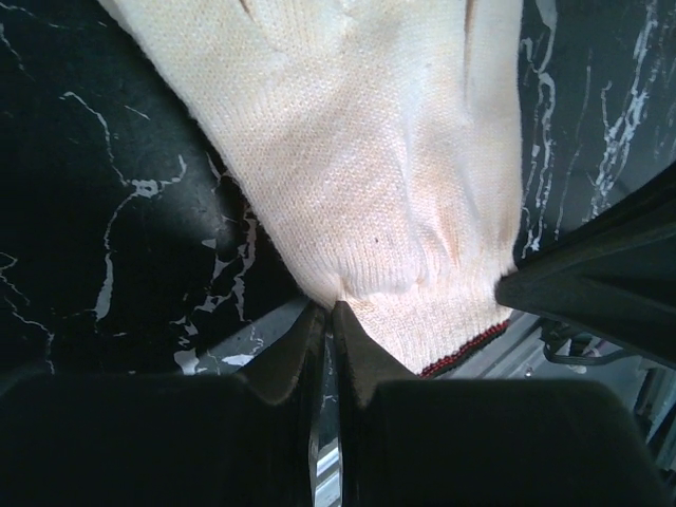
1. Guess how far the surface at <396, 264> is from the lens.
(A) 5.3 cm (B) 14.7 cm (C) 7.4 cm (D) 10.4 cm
B
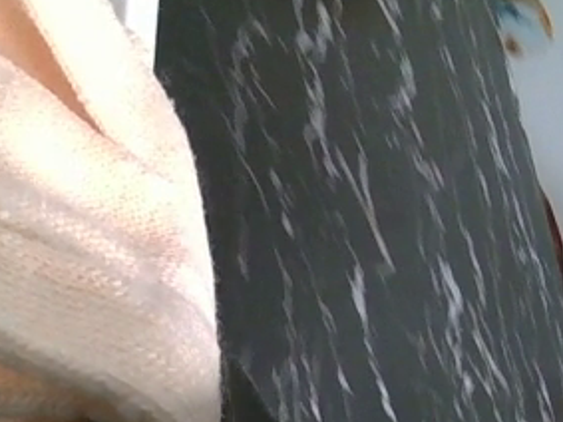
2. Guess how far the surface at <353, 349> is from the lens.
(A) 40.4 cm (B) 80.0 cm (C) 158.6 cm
A
